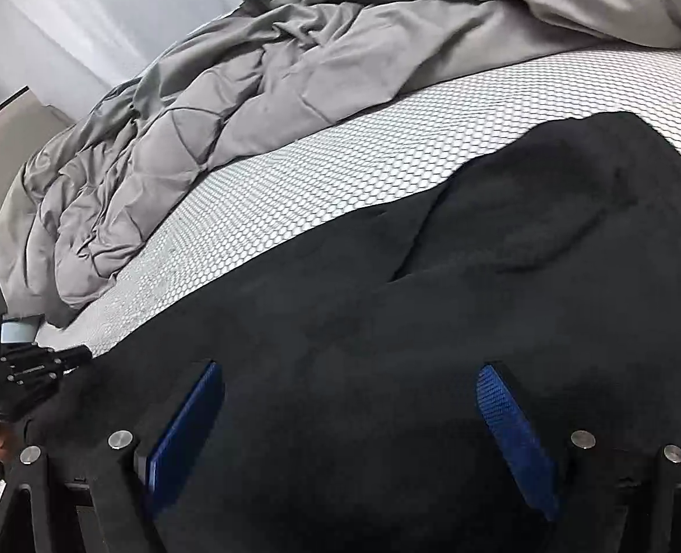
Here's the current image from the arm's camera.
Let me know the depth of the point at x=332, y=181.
Roughly 369 mm.
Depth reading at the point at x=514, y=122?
288 mm, roughly.
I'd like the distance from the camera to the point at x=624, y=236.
Estimated at 141 mm.
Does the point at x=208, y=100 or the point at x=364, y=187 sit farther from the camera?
That would be the point at x=208, y=100.
